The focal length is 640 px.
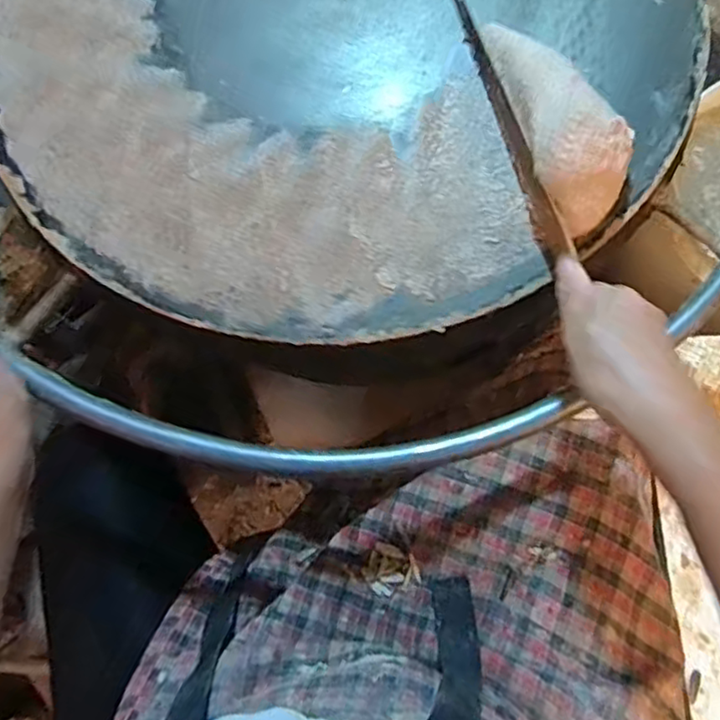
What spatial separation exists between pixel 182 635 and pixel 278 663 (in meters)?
0.121

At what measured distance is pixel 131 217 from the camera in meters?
0.492

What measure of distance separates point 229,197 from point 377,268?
0.131 meters

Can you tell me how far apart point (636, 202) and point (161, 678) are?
0.519 metres

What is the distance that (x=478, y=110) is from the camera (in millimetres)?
486

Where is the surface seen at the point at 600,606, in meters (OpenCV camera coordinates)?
(0.180, 0.175, 0.512)

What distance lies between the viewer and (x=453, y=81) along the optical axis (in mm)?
494

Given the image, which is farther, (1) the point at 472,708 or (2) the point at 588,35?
(2) the point at 588,35

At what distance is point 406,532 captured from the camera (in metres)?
0.552

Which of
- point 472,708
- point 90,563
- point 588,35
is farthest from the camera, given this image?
point 90,563

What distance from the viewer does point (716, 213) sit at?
2.292ft

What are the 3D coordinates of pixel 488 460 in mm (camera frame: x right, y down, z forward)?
(107, 76, 546)

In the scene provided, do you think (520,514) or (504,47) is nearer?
(504,47)

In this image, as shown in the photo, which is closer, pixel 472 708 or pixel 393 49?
pixel 472 708

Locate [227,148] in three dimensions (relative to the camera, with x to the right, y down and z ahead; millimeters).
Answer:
(-107, -174, 498)

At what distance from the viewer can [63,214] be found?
49.4cm

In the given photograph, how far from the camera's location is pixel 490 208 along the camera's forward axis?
474 millimetres

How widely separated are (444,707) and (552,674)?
0.401 ft

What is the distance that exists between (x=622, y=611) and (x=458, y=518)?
0.134 m

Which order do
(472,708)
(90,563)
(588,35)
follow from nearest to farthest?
(472,708) → (588,35) → (90,563)

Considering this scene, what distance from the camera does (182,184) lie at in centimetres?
49.6

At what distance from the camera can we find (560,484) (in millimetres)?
531

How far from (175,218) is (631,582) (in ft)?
1.467
